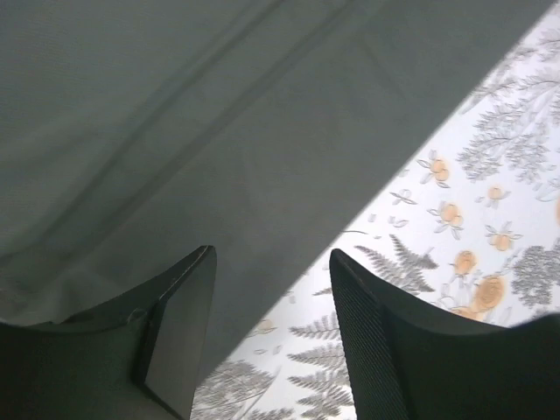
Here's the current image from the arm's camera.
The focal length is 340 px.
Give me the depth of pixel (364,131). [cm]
22.2
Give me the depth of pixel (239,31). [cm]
19.3
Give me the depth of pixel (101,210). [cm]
18.9
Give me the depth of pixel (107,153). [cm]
18.5
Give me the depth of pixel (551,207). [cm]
27.6
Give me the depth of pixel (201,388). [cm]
22.2
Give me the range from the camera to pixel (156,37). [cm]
18.2
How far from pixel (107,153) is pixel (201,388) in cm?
15.7
